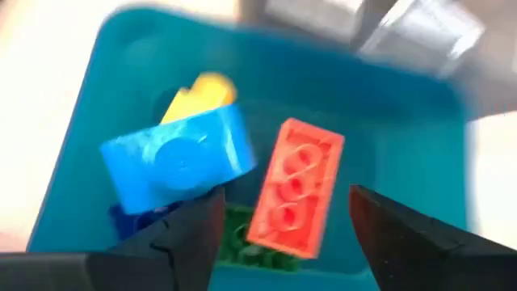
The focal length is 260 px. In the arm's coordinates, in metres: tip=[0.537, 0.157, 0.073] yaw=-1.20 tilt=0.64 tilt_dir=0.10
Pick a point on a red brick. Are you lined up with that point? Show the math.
Red brick: at (295, 194)
Where the gripper would land if lowered straight down: (273, 197)
Gap right in the image ~ 0.011 m
Gap up in the image ~ 0.002 m
Image right, in the arm's axes = (cos(yaw), sin(yaw)) = (cos(-1.20), sin(-1.20)) = (0.362, -0.932)
Image up, in the arm's axes = (-sin(yaw), cos(yaw)) = (0.932, 0.362)
Move = gap right * image right + gap up * image up = 0.011 * (0.362, -0.932) + 0.002 * (0.932, 0.362) = (0.006, -0.010) m
Goal = tip + move = (0.537, 0.157) + (0.006, -0.010) = (0.543, 0.147) m
Distance to move = sqrt(0.006**2 + (-0.010)**2) = 0.012 m
Lined up (within 0.02 m)? 0.012 < 0.02, so yes
